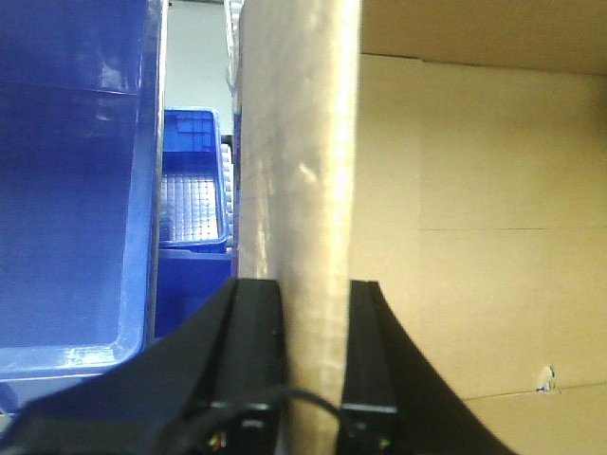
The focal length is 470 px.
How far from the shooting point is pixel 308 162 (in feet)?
0.31

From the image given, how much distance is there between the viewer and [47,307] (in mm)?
450

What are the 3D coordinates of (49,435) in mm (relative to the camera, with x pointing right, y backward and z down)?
(-28, -54, 26)

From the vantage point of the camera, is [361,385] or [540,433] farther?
[540,433]

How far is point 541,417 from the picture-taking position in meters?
0.34

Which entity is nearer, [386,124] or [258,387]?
[258,387]

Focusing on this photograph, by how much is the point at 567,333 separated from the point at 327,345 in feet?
1.20

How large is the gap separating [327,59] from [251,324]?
54mm

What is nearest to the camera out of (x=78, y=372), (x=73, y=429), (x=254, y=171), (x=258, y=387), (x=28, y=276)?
(x=73, y=429)

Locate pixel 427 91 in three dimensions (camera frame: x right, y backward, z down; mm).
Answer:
(97, -342, -83)

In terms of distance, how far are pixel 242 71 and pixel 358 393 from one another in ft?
0.66

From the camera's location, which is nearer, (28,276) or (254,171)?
(254,171)

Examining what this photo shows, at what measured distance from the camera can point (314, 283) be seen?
0.294ft

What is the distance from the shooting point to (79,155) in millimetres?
554

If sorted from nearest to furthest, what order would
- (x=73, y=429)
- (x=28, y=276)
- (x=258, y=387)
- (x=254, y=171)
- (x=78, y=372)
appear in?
(x=73, y=429) → (x=258, y=387) → (x=254, y=171) → (x=78, y=372) → (x=28, y=276)

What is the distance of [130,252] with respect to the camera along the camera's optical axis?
34.9 cm

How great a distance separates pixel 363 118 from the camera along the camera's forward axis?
13.72 inches

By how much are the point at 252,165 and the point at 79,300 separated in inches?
14.55

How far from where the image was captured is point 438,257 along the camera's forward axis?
0.35 m

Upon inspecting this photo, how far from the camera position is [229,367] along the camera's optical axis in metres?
0.08

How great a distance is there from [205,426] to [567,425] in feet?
1.19

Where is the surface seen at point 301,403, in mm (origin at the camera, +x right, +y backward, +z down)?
(1, -81, 34)

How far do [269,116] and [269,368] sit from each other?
0.07 m
